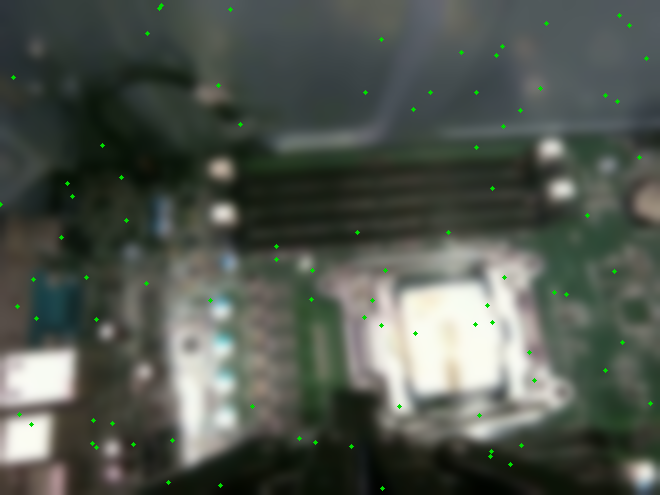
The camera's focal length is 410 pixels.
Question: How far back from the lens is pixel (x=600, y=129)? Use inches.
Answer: about 8.0 inches

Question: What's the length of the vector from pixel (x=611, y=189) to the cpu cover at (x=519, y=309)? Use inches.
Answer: about 3.3 inches

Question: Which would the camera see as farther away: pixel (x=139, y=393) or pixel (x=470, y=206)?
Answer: pixel (x=470, y=206)

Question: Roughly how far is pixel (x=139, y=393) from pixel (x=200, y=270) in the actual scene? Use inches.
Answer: about 2.1 inches

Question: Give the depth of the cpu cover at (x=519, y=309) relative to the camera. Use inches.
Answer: about 6.9 inches

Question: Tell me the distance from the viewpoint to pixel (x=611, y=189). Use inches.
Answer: about 7.9 inches

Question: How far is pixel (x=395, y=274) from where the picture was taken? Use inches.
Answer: about 6.9 inches

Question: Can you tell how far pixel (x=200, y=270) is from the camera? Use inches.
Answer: about 6.9 inches

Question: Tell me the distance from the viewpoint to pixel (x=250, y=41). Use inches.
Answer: about 5.1 inches

